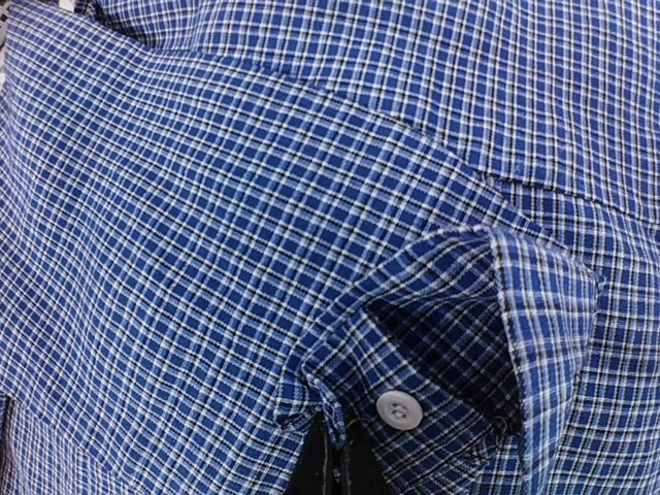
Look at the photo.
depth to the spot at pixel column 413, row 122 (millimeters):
104
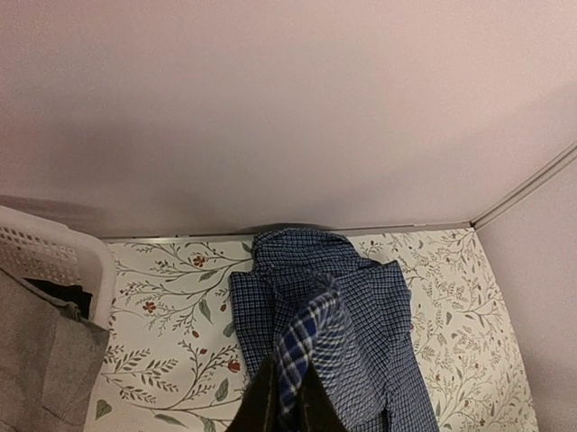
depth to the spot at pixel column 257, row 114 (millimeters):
262
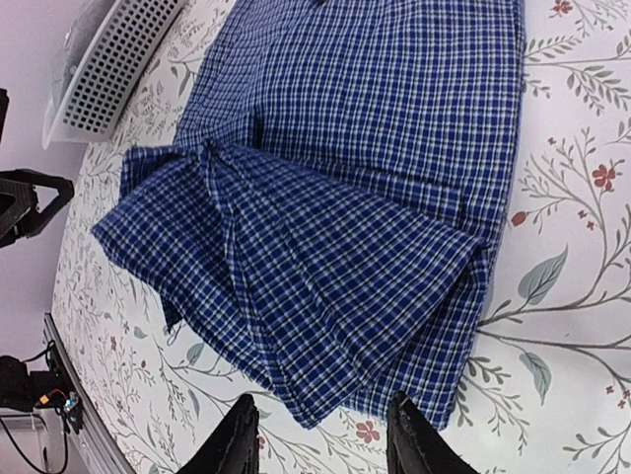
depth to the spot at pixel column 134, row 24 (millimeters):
365
